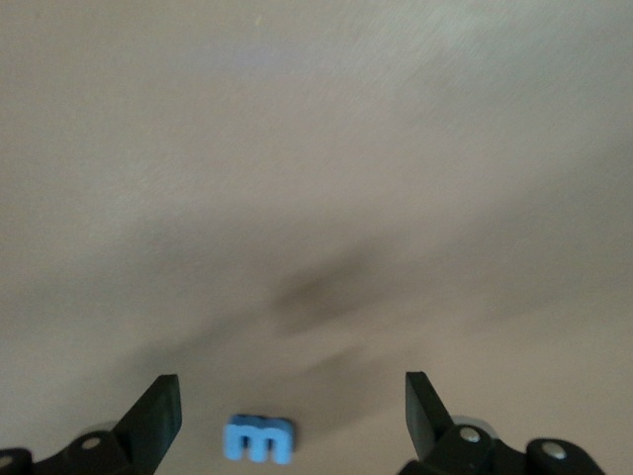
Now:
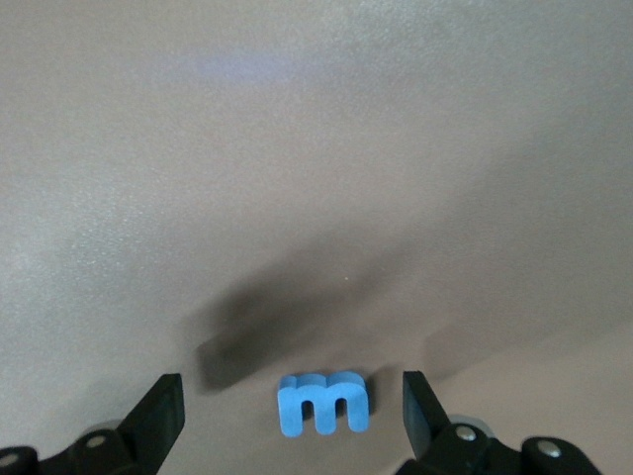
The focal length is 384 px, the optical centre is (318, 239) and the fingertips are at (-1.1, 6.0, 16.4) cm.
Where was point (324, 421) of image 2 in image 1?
[257, 453]
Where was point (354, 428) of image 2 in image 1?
[279, 462]
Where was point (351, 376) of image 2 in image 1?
[281, 424]
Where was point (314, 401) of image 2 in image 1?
[250, 437]
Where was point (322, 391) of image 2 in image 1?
[258, 431]
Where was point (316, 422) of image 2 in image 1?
[251, 453]
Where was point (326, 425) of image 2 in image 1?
[258, 456]
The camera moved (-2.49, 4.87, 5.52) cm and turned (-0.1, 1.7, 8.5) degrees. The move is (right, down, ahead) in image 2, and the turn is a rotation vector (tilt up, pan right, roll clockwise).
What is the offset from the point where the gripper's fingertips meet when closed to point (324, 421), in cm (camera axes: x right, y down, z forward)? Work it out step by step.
Same point in image 1: (257, 453)
Lens distortion: small
With the camera's turn undone = (257, 453) rotated by (0.1, -1.7, -8.5) degrees = (278, 460)
Shift in x = 278 − 324 = -46 px
Pixels from centre = 278 − 318 = -40 px
Depth = (focal length × move right − pixels from centre × move ahead) ÷ shift = (384 × (-2.49) − (-40) × 5.52) ÷ (-46) = (-956.16 − (-220.8)) ÷ (-46) = -735.36 ÷ (-46) = 16.0 cm
Right of the camera = (x − centre x) × depth ÷ focal length = (324 − 318) × 16.0 ÷ 384 = 0.2 cm
Down from the camera = (y − centre y) × depth ÷ focal length = (421 − 239) × 16.0 ÷ 384 = 7.6 cm
Offset = (right, down, depth) − fingertips = (0.2, 7.6, 16.0) − (-1.1, 6.0, 16.4) = (1.3, 1.6, -0.4) cm
Between the fingers? maybe
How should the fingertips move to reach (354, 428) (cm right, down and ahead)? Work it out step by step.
Same point in image 1: (279, 462)
Lens distortion: small
With the camera's turn undone = (279, 462) rotated by (0.1, -1.7, -8.5) degrees = (301, 466)
Shift in x = 301 − 354 = -53 px
Pixels from centre = 301 − 318 = -17 px
Depth = (focal length × move right − pixels from centre × move ahead) ÷ shift = (384 × (-2.49) − (-17) × 5.52) ÷ (-53) = (-956.16 − (-93.84)) ÷ (-53) = -862.32 ÷ (-53) = 16.3 cm
Right of the camera = (x − centre x) × depth ÷ focal length = (354 − 318) × 16.3 ÷ 384 = 1.5 cm
Down from the camera = (y − centre y) × depth ÷ focal length = (428 − 239) × 16.3 ÷ 384 = 8.0 cm
Offset = (right, down, depth) − fingertips = (1.5, 8.0, 16.3) − (-1.1, 6.0, 16.4) = (2.6, 2.0, -0.1) cm
Between the fingers? no
